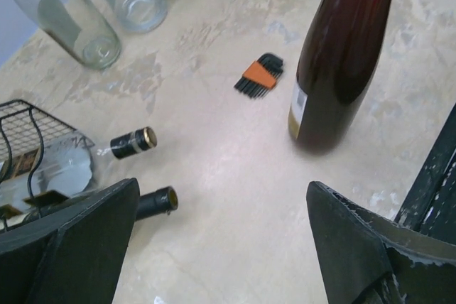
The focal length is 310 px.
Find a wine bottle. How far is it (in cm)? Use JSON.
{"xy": [345, 35], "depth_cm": 24.8}
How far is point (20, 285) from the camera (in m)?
0.07
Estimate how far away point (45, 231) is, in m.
0.08
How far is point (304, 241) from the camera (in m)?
0.37
